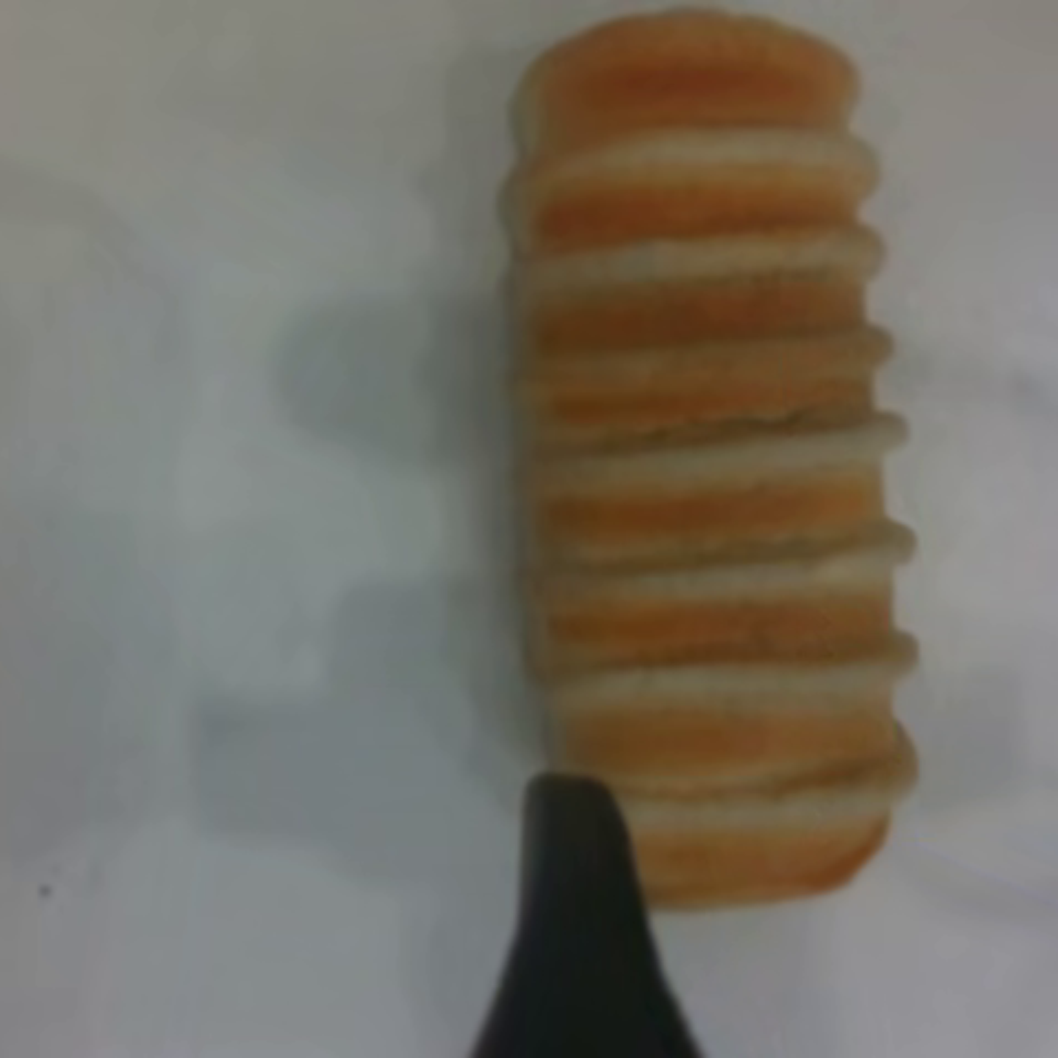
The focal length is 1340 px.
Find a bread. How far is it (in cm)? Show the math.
Pixel: (708, 441)
Edges: (516, 467), (894, 448)
Apparent size = √((894 − 516)² + (467 − 448)²) = 378 px
Actual size ≈ 6.1 cm
Distance = focal length × actual size ÷ apparent size = 1340 × 6.1 ÷ 378 = 21.6 cm
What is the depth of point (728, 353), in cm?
21.2
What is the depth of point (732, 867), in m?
0.22
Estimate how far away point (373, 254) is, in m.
0.24
